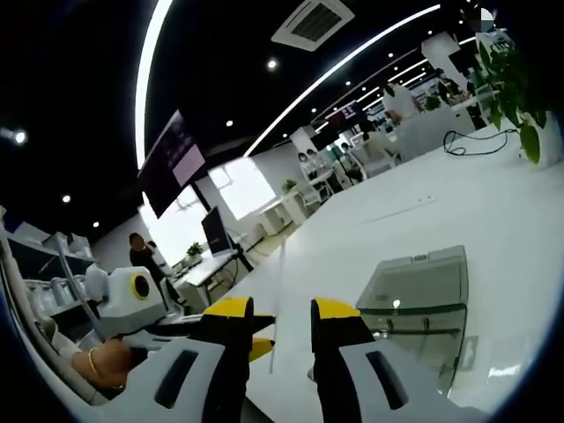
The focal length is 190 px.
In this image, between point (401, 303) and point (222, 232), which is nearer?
point (401, 303)

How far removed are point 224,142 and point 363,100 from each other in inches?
182.16

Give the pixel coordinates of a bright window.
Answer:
[242,185]

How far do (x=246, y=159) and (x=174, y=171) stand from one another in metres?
5.14

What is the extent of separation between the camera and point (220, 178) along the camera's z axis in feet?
17.01

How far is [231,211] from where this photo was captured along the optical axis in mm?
5060

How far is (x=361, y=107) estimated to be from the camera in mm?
2283

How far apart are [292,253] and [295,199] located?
3236 mm

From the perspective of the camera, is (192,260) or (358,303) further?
(192,260)

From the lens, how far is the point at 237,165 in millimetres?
5525

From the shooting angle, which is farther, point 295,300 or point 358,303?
point 295,300

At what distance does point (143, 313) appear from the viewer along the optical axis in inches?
4.82

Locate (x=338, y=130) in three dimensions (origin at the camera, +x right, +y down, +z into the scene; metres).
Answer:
(0.859, -1.294, 2.556)

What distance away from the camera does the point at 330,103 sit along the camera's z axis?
16.123ft

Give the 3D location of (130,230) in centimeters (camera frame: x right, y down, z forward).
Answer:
(-383.3, 38.0, 354.8)

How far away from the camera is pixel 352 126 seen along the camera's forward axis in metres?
2.43

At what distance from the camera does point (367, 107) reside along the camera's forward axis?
5.01 metres

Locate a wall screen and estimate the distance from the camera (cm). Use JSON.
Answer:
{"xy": [172, 162], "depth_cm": 82.2}

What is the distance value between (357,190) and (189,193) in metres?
4.61
